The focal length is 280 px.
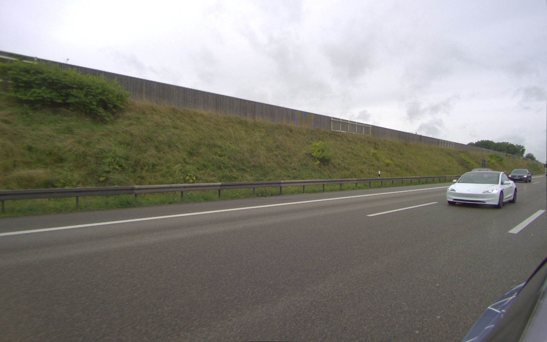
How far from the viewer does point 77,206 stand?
10474 mm

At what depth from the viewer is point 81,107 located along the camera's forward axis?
17476 mm

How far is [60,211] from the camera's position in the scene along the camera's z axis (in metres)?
9.97

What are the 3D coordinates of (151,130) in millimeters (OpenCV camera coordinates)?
(-8011, -2465, 19196)

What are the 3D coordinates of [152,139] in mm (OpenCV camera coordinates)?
(-7646, -1766, 18471)

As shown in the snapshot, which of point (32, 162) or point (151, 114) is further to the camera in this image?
point (151, 114)

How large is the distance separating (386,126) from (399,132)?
477 cm

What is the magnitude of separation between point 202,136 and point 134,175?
23.9ft

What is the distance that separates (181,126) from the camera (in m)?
21.6

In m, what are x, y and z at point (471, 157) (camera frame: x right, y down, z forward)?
(44.92, -2.25, 63.05)

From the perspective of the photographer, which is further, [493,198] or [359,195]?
[359,195]

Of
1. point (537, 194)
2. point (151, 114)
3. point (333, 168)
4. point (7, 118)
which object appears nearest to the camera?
point (7, 118)

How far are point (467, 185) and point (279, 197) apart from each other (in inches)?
322

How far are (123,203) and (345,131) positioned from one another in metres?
35.2

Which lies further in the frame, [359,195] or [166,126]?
[166,126]

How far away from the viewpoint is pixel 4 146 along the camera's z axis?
511 inches

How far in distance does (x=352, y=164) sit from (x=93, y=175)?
2421 cm

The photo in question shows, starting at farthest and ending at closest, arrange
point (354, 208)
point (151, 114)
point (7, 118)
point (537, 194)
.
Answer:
point (151, 114)
point (537, 194)
point (7, 118)
point (354, 208)

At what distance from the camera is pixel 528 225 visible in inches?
295

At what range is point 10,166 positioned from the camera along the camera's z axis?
12342mm

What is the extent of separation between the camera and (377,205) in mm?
11289

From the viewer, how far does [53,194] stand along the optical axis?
9.69 m

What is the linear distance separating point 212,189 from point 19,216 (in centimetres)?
776
